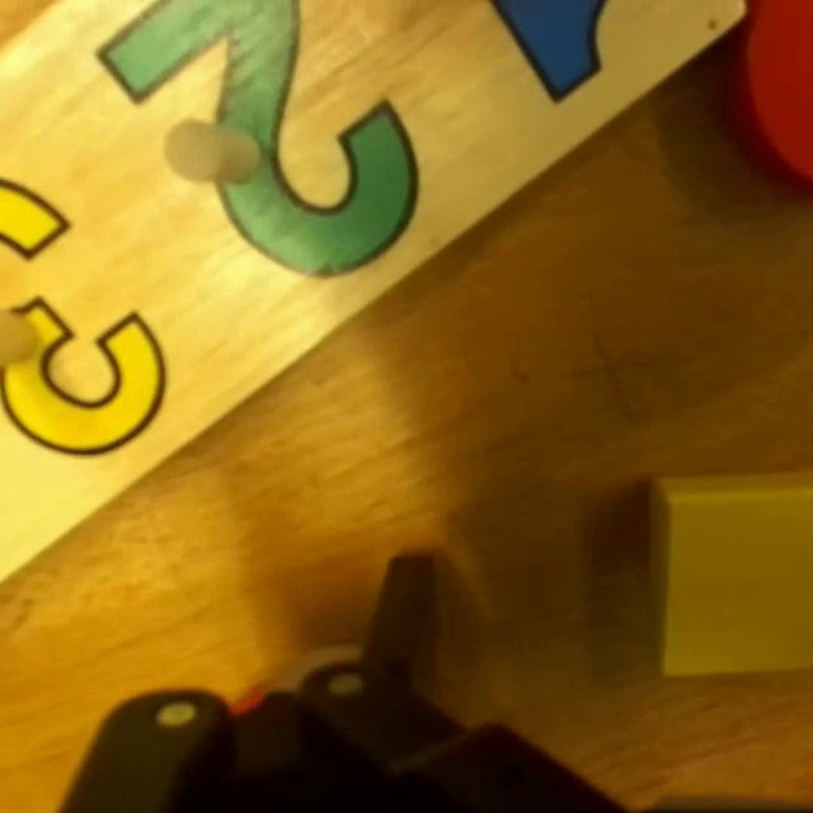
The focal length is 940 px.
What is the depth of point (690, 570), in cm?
15.1
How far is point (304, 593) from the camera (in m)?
0.16
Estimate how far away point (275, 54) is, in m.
0.12
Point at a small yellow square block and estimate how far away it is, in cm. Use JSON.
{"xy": [741, 525], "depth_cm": 14.9}
